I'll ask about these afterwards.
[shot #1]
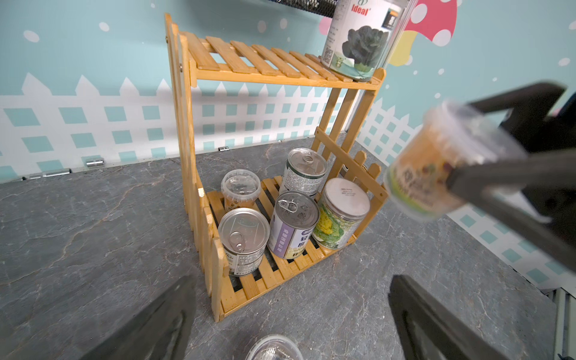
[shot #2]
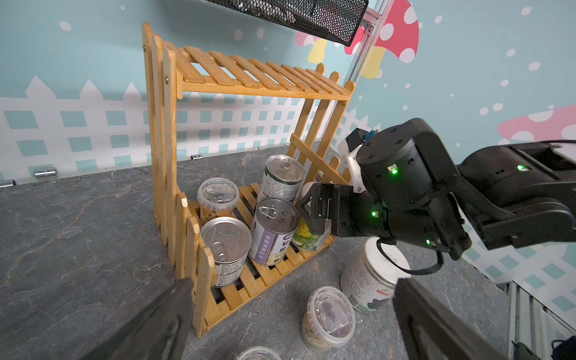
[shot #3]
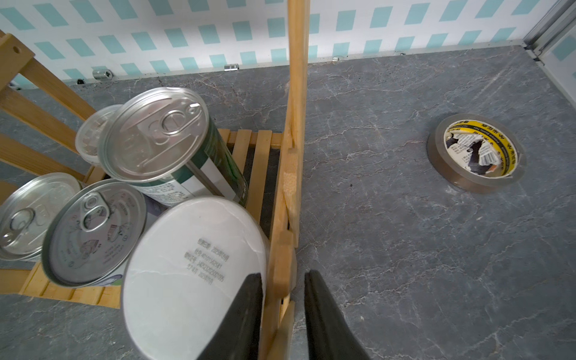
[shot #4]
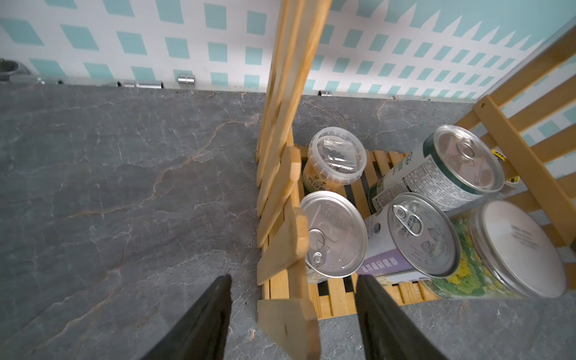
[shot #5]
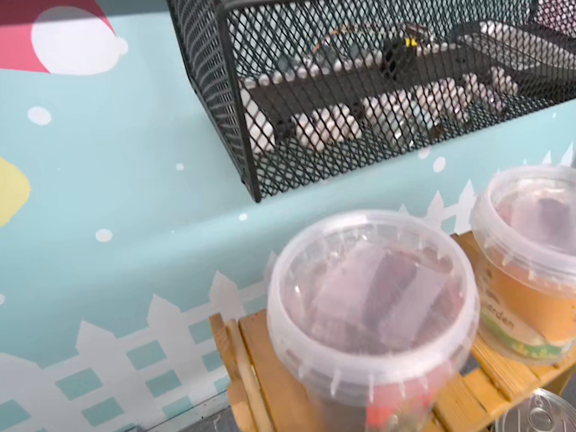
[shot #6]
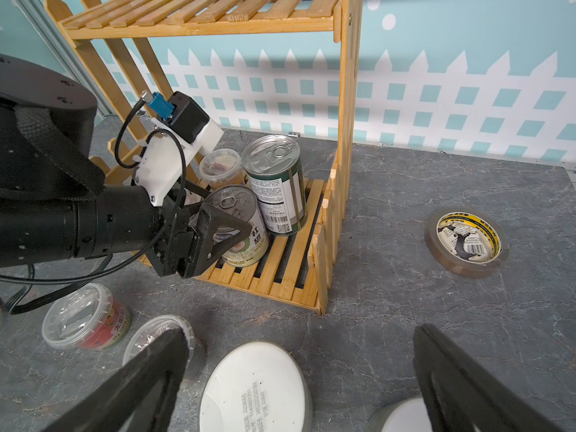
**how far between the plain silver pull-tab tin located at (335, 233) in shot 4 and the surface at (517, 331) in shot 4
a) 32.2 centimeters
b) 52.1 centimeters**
a

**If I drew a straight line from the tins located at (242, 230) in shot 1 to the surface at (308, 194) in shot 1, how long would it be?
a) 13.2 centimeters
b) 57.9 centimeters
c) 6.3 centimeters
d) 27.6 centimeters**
a

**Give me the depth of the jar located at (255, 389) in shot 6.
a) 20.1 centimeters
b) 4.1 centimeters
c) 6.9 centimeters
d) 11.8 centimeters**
a

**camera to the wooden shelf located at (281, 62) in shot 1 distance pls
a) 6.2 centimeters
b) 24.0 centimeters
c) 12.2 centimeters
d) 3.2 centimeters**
b

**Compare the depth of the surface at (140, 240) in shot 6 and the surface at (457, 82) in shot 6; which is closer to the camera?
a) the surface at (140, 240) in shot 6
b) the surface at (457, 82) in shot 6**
a

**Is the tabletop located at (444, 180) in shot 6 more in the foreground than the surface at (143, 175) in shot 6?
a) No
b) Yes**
a

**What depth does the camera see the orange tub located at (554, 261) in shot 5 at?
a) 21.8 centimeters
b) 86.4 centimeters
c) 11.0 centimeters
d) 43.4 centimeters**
c

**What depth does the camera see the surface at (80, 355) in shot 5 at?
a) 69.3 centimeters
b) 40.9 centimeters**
b

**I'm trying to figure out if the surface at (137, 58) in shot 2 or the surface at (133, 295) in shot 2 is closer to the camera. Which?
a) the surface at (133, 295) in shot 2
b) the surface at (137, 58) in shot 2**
a

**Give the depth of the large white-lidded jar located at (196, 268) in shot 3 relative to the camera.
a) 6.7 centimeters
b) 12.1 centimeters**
b

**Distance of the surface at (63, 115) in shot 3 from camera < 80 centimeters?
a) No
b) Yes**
b

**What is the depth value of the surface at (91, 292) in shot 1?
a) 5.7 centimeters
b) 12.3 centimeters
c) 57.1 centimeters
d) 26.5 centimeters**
d

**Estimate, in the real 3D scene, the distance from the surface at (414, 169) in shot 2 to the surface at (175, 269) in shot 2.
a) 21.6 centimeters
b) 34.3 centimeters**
b

